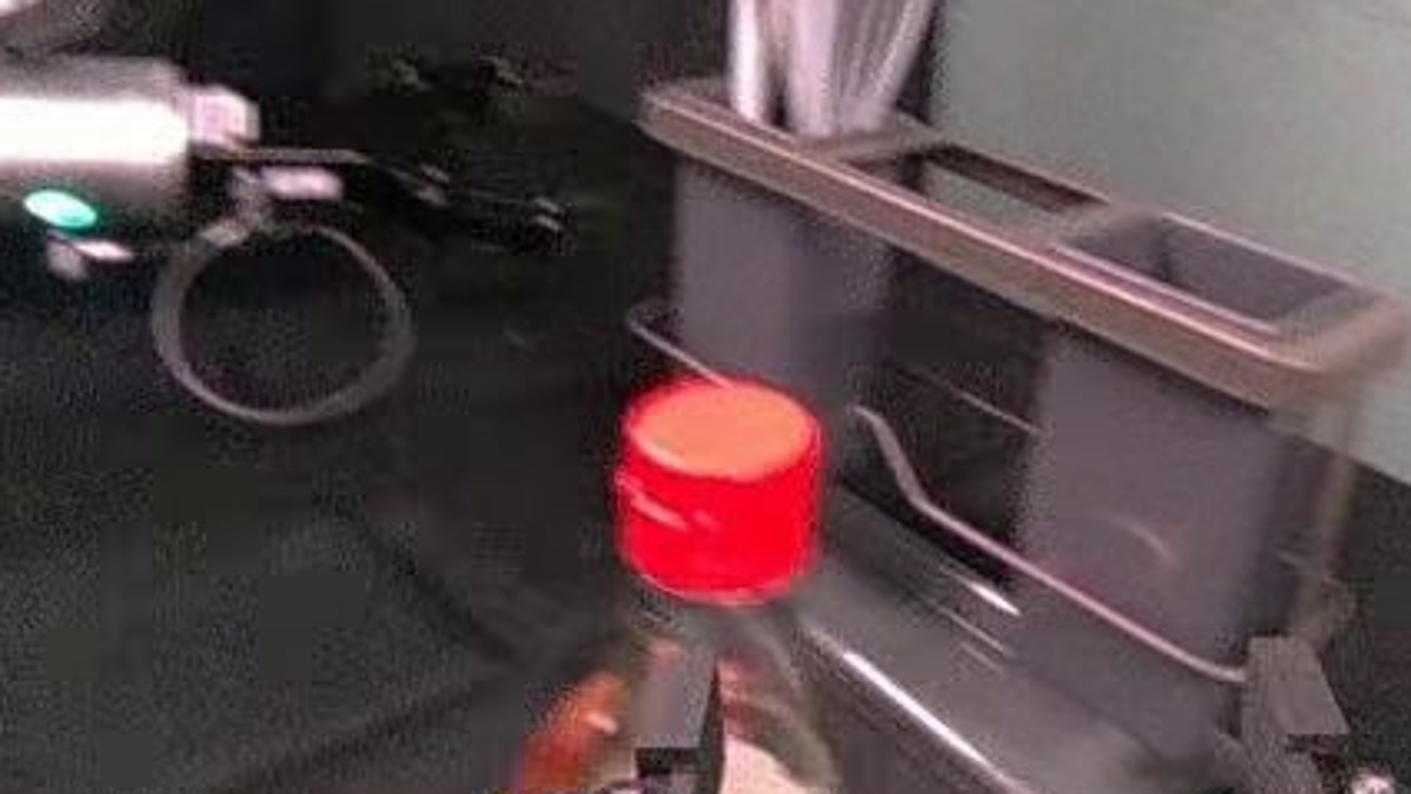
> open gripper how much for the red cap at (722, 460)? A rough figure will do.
approximately 0.03 metres
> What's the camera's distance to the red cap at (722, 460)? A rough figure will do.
approximately 0.19 metres
